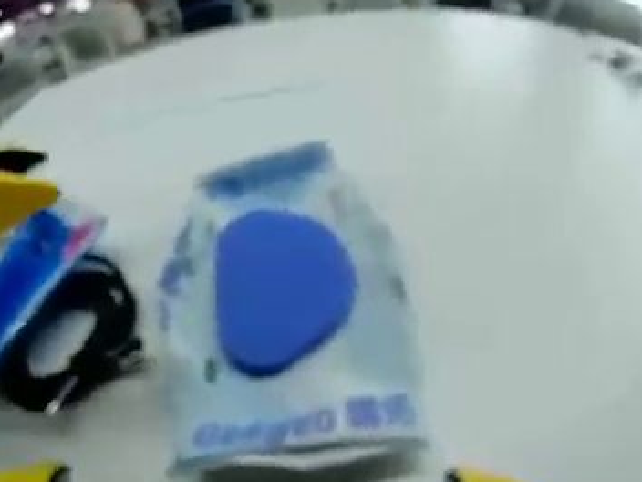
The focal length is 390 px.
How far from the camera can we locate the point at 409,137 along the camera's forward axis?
0.334 metres

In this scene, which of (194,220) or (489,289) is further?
(194,220)

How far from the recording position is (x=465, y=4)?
6.547ft

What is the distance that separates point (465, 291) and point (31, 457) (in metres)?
0.254

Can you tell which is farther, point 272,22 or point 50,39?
point 50,39

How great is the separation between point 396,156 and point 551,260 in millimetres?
148

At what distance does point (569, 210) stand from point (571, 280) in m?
0.075

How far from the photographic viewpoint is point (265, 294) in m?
0.195

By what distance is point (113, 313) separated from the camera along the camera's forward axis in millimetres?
189

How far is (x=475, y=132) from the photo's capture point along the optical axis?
0.341 metres

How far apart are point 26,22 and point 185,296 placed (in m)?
3.674

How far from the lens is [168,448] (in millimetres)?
147

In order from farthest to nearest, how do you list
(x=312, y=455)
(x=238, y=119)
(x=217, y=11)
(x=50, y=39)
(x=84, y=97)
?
(x=50, y=39) > (x=217, y=11) > (x=84, y=97) > (x=238, y=119) > (x=312, y=455)

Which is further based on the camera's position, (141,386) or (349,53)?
(349,53)

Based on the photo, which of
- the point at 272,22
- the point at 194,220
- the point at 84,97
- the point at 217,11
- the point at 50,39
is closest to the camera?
the point at 194,220

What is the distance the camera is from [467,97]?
406 millimetres

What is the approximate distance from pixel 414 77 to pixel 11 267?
47.4 centimetres

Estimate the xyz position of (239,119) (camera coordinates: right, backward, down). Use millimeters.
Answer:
(-81, -395, -131)

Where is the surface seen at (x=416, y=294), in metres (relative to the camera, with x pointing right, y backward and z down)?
(0.052, -0.205, 0.028)

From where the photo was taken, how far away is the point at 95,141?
1.409 feet

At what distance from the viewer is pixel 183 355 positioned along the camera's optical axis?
172 millimetres

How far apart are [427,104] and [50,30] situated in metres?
3.514

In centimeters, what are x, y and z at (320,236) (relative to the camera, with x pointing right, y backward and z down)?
(0.0, -22.0, -0.3)
